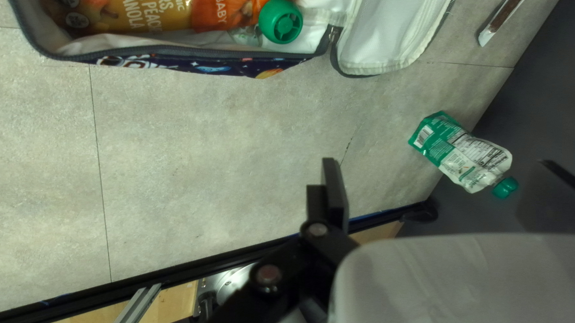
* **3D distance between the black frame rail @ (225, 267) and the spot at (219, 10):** 367 mm
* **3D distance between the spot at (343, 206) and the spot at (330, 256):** 25 mm
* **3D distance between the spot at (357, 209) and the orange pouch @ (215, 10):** 453 mm
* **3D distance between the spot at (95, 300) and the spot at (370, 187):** 428 mm
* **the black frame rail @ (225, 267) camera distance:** 485 mm
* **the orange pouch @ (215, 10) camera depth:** 229 mm
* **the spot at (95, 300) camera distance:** 397 mm
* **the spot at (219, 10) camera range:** 230 mm
